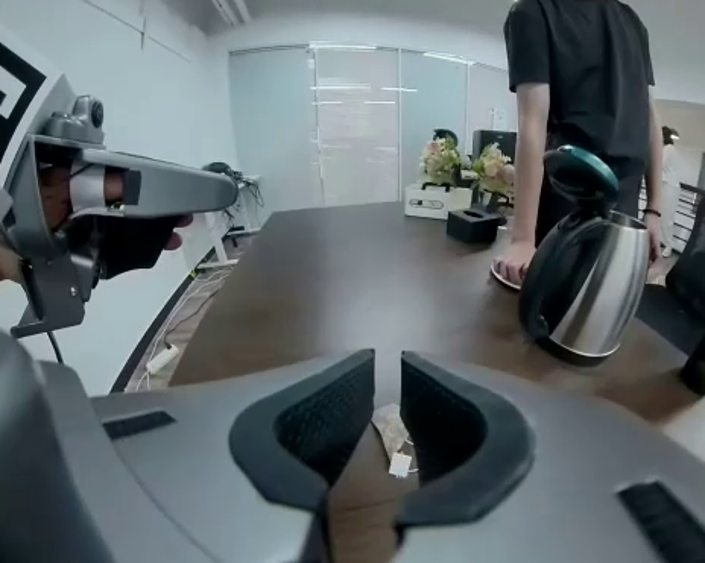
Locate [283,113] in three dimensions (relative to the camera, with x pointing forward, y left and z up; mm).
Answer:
(2385, 940, 2041)

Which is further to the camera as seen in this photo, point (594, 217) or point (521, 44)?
point (521, 44)

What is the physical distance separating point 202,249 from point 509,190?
2.70 m

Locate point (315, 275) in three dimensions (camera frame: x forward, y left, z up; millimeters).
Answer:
(532, 85, 13)

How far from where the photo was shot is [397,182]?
9.970 feet

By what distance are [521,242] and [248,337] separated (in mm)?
591

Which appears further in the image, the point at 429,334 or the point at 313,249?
the point at 313,249

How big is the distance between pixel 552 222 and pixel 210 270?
8.855 feet

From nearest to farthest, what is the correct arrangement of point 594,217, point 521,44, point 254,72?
point 594,217 → point 521,44 → point 254,72

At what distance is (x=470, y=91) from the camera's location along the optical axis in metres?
2.38

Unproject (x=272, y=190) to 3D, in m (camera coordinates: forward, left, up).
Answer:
(2.884, 1.094, 1.177)

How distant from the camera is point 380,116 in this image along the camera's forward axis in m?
2.52

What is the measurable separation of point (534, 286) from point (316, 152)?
305.8 centimetres

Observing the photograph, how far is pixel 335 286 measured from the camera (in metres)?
0.49

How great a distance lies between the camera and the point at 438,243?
24.40 inches

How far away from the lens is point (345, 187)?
2983mm

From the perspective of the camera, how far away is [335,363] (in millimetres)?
103

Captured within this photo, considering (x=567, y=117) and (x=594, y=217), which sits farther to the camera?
(x=567, y=117)

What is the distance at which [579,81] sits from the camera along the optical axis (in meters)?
0.23

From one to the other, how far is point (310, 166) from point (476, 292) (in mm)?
2922

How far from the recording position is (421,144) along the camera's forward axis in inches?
109.31

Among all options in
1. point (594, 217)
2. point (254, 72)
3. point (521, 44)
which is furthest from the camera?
point (254, 72)

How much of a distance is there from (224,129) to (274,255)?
9.428 feet
